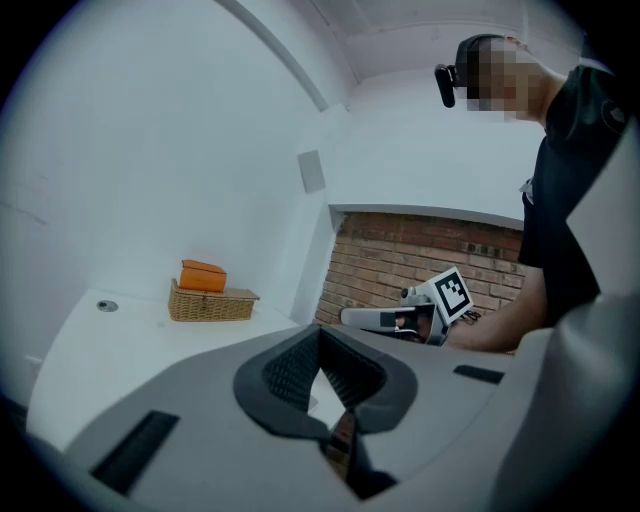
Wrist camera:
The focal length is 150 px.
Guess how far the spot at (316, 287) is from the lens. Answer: 0.859 m
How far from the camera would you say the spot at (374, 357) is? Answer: 0.063 m
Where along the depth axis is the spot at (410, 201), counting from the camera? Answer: 0.592 m
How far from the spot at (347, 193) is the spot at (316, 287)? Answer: 0.555 m
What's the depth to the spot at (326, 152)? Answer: 0.749 m
